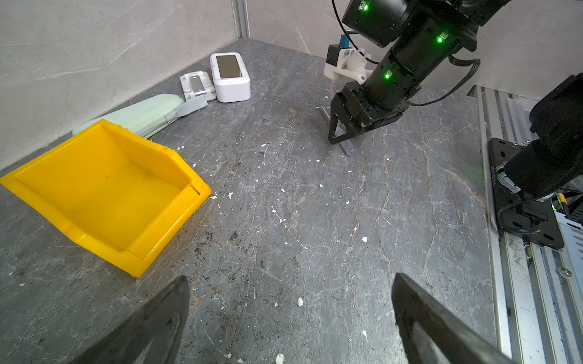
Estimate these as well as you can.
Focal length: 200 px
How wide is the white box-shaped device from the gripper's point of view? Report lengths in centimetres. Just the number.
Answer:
7.5
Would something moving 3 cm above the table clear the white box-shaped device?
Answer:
no
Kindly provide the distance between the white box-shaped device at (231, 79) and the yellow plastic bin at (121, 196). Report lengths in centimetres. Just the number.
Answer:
29.1
